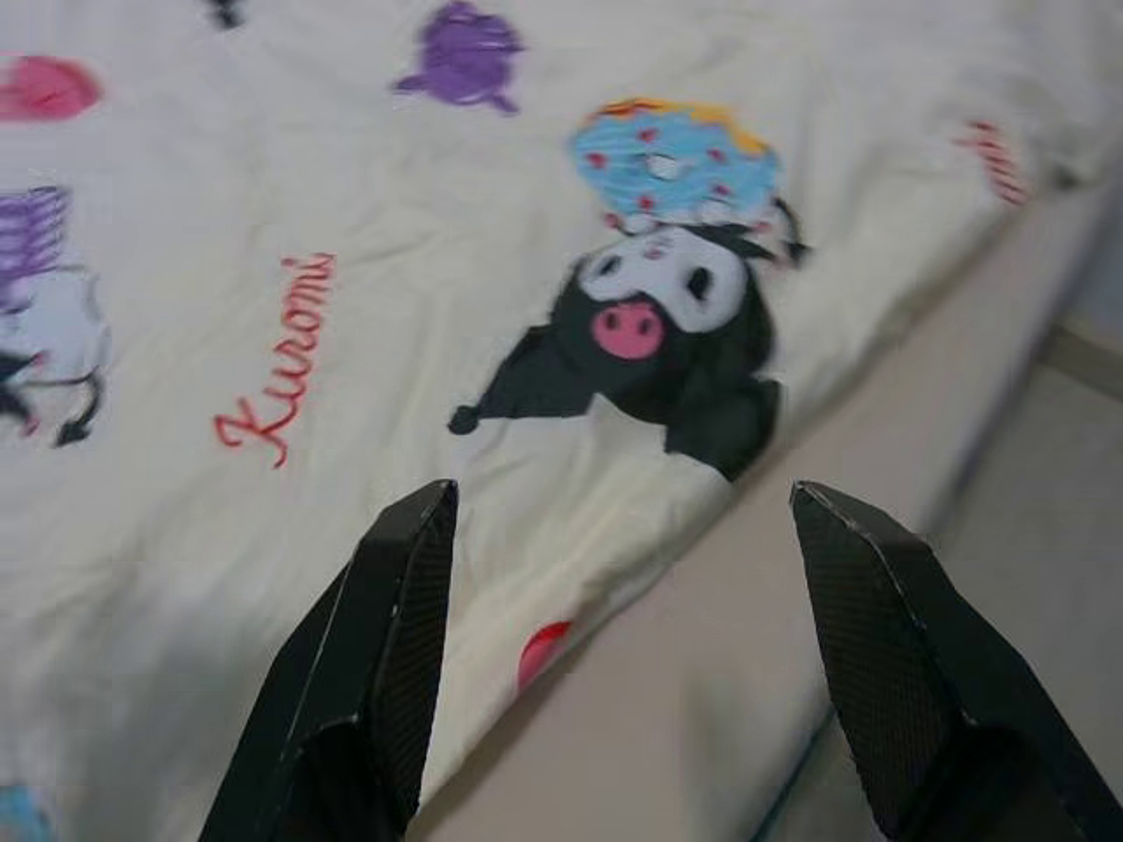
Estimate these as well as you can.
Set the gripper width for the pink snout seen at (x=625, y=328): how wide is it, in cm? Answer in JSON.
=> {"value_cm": 4.2}
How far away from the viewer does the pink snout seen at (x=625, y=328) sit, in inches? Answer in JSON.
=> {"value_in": 16.6}
